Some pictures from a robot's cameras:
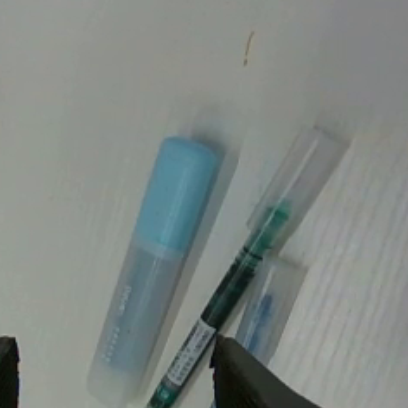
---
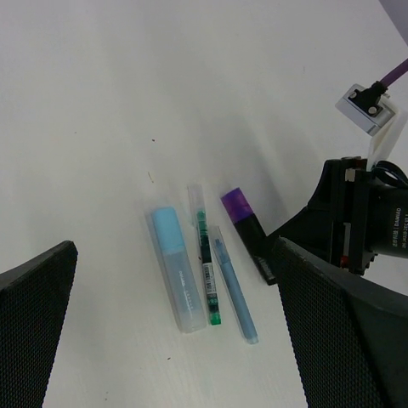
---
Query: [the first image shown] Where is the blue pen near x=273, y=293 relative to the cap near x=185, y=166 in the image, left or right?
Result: Right.
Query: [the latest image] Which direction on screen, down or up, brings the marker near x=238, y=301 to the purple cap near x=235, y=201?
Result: Up.
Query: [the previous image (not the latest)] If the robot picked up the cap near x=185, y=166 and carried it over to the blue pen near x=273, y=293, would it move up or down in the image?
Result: Down.
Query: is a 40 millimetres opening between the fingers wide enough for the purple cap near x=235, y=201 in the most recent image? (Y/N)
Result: Y.
